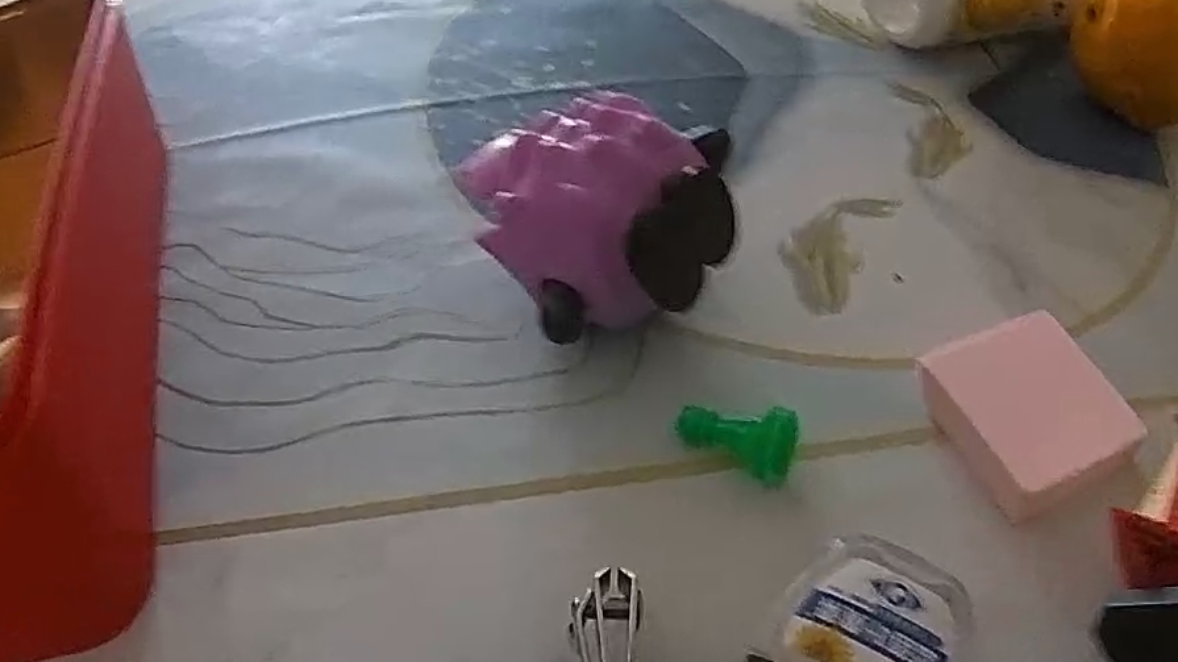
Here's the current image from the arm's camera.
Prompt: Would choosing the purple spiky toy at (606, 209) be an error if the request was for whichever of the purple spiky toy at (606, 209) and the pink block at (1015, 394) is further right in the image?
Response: yes

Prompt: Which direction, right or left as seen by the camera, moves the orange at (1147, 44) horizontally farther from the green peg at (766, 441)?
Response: right

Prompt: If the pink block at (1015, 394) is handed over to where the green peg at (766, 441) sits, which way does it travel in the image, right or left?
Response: left

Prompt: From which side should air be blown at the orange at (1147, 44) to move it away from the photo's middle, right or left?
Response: left

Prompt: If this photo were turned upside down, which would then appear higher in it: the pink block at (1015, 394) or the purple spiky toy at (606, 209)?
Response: the pink block

